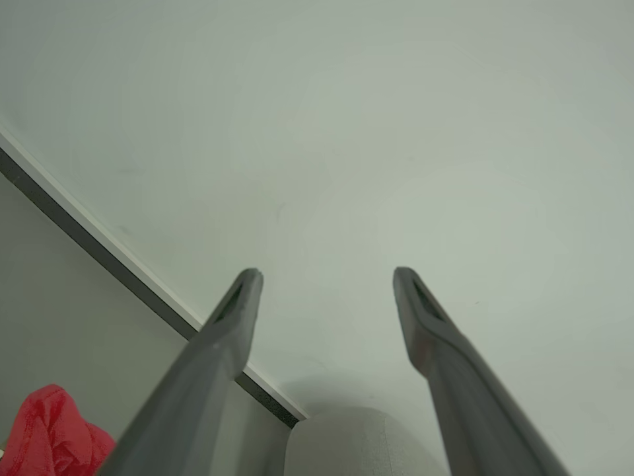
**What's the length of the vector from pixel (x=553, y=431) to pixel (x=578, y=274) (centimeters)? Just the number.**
55.1

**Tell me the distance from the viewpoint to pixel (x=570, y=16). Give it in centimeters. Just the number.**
45.9

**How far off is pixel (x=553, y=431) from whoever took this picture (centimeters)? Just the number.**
87.6

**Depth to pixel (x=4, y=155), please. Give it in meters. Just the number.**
0.549

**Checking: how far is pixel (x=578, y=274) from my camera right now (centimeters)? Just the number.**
65.1

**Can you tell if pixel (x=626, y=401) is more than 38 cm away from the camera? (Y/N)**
Y

